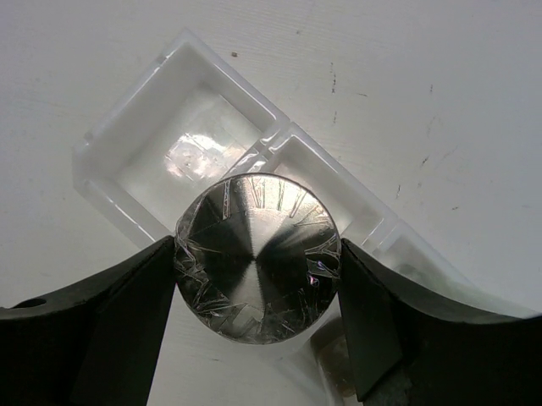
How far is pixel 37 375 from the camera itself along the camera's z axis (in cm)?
6.2

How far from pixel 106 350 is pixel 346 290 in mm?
84

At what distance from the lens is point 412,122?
1.169 feet

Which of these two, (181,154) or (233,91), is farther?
(181,154)

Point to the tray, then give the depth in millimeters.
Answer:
(127, 139), 324 millimeters

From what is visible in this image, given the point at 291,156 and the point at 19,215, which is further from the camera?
the point at 19,215

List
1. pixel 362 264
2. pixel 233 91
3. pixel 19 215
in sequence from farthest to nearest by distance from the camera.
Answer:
pixel 19 215, pixel 233 91, pixel 362 264

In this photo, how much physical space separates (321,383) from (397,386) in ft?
0.901

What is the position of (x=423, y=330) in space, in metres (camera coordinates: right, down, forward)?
(0.029, 0.024, 0.063)

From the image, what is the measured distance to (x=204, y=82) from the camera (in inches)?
13.76

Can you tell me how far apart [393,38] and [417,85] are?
57 millimetres

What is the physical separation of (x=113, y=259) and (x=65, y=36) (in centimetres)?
24.6

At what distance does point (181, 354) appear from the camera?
1.146 ft

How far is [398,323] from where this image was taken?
7.6cm

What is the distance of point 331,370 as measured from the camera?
0.307 meters

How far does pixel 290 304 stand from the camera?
0.415 feet

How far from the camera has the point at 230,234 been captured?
0.125 m

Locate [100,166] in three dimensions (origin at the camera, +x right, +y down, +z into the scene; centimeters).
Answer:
(-16.5, -4.0, 31.8)
